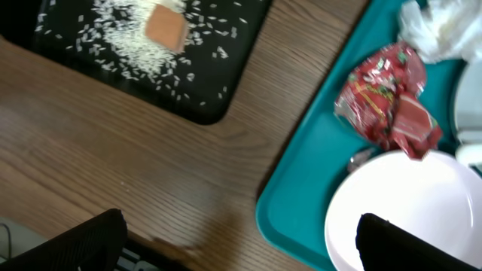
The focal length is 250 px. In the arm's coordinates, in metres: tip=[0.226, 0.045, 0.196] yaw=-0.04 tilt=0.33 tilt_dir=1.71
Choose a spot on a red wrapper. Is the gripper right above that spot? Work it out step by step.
Red wrapper: at (377, 104)
Where the gripper would land: (250, 142)
Offset right in the image ≈ 0.134 m
Offset up in the image ≈ 0.047 m
Image right, in the arm's axes = (cos(yaw), sin(yaw)) = (cos(-0.04), sin(-0.04)) = (0.999, -0.040)
Image up, in the arm's axes = (-sin(yaw), cos(yaw)) = (0.040, 0.999)
Move = offset right × image right + offset up × image up = 0.134 × (0.999, -0.040) + 0.047 × (0.040, 0.999) = (0.136, 0.042) m
New position = tip + move = (0.226, 0.045) + (0.136, 0.042) = (0.362, 0.087) m
Distance to move = √(0.136² + 0.042²) = 0.142 m
Lined up (within 0.02 m)? 0.142 ≥ 0.02, so no
